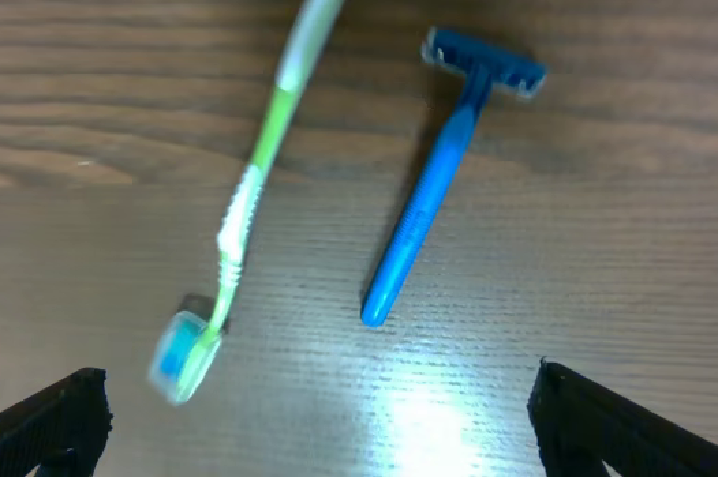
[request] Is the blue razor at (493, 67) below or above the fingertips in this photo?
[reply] Above
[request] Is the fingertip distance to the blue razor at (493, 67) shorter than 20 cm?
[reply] Yes
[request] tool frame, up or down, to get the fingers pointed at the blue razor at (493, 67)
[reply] up
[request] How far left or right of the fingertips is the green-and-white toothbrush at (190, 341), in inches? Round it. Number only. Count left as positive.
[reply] 2
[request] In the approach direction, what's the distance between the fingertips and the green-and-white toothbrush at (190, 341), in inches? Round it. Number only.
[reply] 3
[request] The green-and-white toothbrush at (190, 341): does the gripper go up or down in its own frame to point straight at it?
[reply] down
